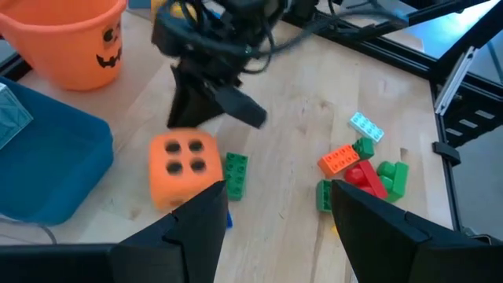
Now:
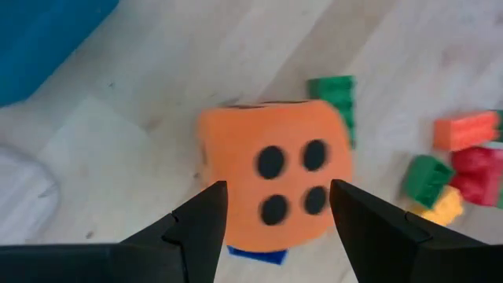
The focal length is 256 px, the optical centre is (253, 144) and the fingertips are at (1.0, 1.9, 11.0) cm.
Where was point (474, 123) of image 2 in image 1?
[338, 153]
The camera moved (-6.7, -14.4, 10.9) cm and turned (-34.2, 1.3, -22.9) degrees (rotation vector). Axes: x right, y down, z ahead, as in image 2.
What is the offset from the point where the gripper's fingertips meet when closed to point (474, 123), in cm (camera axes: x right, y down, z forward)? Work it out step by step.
Same point in image 1: (338, 153)
Lens distortion: small
Without the rotation = (338, 153) rotated by (34.2, -1.3, 22.9) degrees = (364, 28)
Shift in x = 364 − 474 = -110 px
Pixels from centre = 364 − 253 = 111 px
Depth = (focal length × move right − pixels from centre × move ahead) / shift = (256 × (-6.7) − 111 × 10.9) / (-110) = (-1715.2 − 1209.9) / (-110) = -2925.1 / (-110) = 26.6 cm
Right of the camera ≈ 23.3 cm
Down from the camera ≈ -2.2 cm
From the fingertips = (right, down, depth) − fingertips = (23.3, -2.2, 26.6) − (1.0, 1.9, 11.0) = (22.3, -4.1, 15.6) cm
If I closed now, would that point be between the fingertips? no
